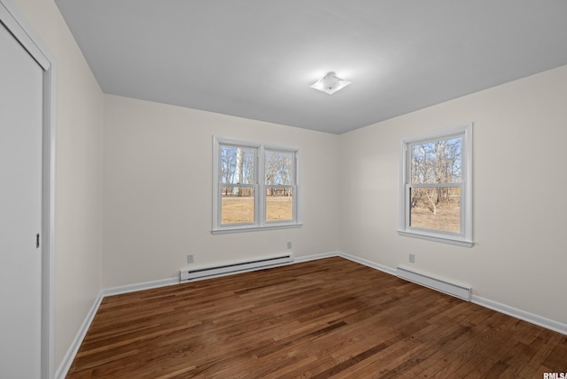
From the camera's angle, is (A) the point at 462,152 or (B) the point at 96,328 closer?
(B) the point at 96,328

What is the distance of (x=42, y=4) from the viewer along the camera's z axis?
1448 millimetres

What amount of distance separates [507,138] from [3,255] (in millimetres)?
4267

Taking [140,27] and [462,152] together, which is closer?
[140,27]

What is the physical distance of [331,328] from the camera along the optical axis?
2354 mm

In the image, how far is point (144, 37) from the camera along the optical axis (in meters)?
1.97

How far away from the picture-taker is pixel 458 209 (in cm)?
321

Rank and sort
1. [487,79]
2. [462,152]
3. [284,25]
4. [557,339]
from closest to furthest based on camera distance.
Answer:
1. [284,25]
2. [557,339]
3. [487,79]
4. [462,152]

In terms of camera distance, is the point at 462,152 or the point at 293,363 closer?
the point at 293,363

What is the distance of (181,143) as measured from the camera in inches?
138

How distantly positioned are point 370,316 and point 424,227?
178cm

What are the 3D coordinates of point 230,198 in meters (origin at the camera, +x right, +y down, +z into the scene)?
(-0.90, 0.16, 4.01)

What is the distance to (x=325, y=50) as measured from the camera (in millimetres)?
2139

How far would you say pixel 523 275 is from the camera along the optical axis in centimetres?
256

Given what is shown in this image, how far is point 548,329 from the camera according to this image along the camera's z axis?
91.6 inches

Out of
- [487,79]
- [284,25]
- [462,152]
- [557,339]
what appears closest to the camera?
[284,25]

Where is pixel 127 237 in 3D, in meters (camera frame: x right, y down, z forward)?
(-2.08, 0.64, 3.17)

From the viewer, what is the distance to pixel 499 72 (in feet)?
8.08

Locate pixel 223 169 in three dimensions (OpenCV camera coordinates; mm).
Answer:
(-1002, -335, 3946)

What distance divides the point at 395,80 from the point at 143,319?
3.75 metres

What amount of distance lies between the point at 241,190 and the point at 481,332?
348 cm

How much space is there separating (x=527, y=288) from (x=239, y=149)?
4.10m

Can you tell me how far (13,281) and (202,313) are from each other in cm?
174
